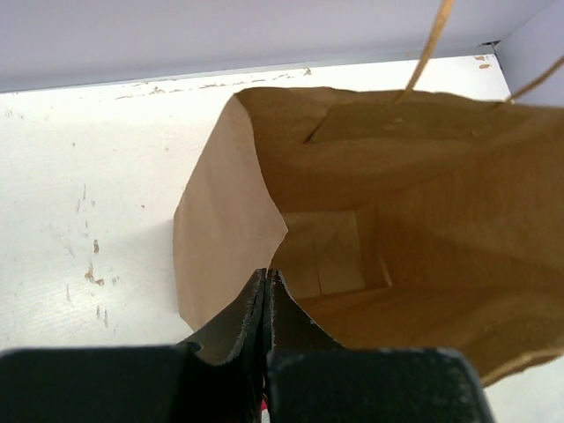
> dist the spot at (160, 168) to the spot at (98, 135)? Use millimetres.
Around 83 millimetres.
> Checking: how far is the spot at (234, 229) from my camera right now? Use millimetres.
Looks like 175 millimetres.
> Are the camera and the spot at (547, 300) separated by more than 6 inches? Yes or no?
Yes
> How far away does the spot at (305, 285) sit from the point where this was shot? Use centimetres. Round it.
Roughly 43 centimetres from the viewpoint.
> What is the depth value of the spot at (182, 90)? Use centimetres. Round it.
I'd estimate 46 centimetres.
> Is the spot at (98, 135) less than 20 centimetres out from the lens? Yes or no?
No
